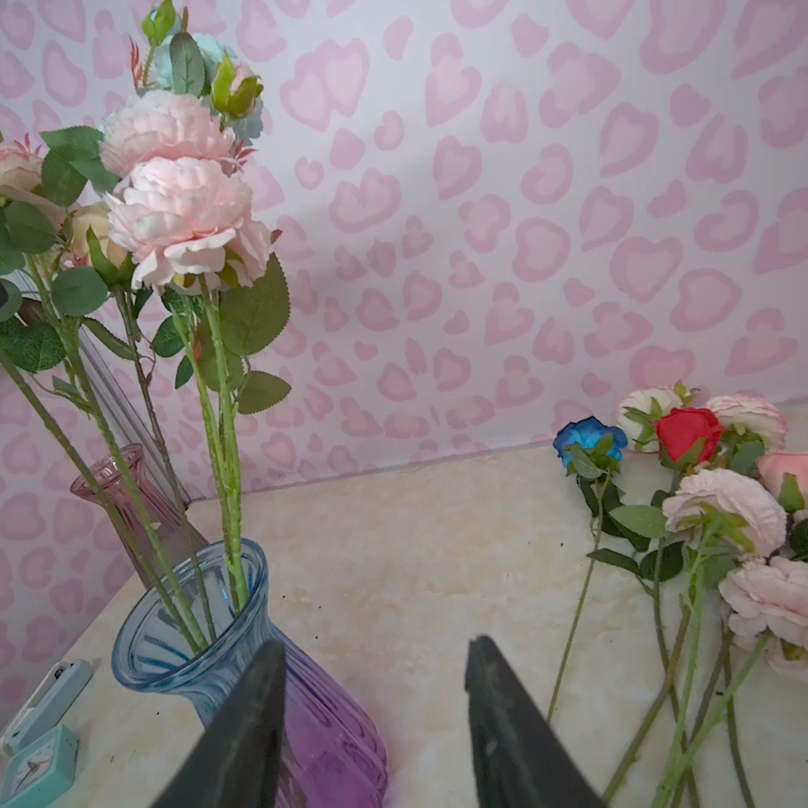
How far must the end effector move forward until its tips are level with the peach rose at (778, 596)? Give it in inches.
6
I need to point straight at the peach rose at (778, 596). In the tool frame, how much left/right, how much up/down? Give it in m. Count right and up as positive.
0.28, -0.16
